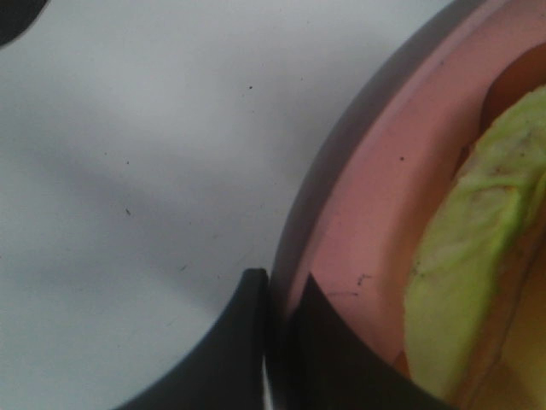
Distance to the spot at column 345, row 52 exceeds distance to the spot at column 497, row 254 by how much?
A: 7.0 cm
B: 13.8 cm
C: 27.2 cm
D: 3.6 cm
B
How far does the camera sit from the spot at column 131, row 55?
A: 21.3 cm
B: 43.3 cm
A
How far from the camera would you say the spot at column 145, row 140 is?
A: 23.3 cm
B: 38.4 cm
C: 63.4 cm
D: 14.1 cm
A
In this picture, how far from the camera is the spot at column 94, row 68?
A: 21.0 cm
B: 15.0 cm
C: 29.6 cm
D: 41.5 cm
A
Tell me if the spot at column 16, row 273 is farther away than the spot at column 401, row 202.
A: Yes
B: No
A
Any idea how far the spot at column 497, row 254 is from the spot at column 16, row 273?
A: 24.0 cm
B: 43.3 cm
A
